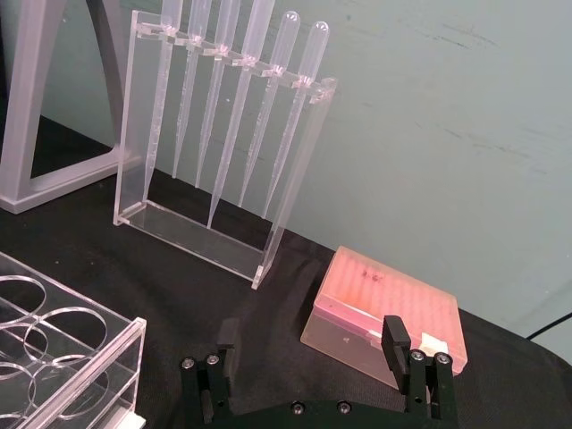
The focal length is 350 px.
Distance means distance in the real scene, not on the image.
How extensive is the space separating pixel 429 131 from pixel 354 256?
1.202 feet

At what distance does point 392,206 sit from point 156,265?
480 millimetres

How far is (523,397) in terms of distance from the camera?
30.2cm

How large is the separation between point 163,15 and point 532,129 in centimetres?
54.5

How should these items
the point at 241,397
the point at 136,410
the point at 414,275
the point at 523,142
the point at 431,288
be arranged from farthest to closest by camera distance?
the point at 414,275 > the point at 523,142 > the point at 431,288 > the point at 241,397 > the point at 136,410

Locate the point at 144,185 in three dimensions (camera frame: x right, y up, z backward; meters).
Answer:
(-0.138, 0.029, -0.344)

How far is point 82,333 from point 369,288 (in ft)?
0.693

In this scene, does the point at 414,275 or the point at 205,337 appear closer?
the point at 205,337

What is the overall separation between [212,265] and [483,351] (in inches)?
10.70

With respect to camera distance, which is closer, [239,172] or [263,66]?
[263,66]

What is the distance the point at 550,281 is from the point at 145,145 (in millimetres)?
700

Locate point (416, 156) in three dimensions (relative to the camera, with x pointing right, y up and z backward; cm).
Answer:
(22.7, 10.2, -61.1)

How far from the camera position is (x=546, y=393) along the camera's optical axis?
31.4 cm

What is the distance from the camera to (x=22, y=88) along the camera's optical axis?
0.287 meters

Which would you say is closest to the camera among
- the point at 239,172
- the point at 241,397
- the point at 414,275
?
the point at 241,397

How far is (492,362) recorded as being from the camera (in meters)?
0.326

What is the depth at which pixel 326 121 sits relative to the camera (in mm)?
654

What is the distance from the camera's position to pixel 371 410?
99 mm

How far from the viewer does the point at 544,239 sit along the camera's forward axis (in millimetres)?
599

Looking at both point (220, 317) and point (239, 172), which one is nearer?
point (220, 317)

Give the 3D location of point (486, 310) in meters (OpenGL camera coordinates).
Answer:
(0.398, -0.189, -0.692)

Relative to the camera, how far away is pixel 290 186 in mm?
309

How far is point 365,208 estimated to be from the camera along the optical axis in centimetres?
68.7
